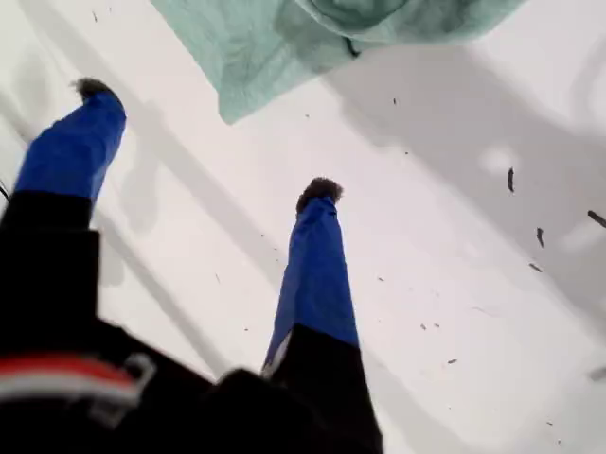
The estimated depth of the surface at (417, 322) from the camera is 27.3 centimetres.
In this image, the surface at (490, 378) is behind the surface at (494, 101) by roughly 6.6 centimetres.
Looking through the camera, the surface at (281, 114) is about 25.8 centimetres away.
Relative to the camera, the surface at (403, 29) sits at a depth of 20.1 centimetres.
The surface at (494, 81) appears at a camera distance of 19.3 centimetres.
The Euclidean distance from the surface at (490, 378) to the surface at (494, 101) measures 15.5 centimetres.
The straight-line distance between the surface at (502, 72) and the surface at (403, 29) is 4.5 centimetres.
